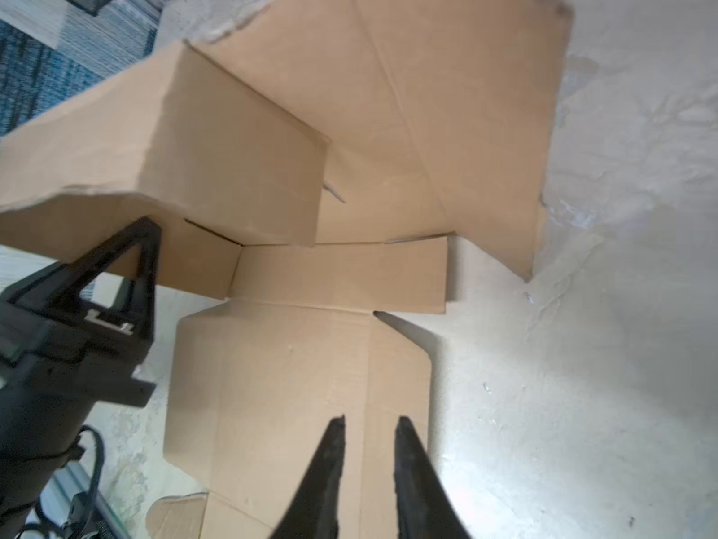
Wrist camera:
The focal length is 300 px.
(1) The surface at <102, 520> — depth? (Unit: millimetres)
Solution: 384mm or so.
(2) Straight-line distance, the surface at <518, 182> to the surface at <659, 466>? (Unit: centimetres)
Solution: approx 13.8cm
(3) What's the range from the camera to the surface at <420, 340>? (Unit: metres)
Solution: The surface at <420, 340> sits about 0.197m away.
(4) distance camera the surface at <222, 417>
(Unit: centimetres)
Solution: Its depth is about 28.9cm.
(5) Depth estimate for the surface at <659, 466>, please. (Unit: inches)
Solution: Somewhere near 5.1in.
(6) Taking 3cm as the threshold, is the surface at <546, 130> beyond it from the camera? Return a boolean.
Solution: true
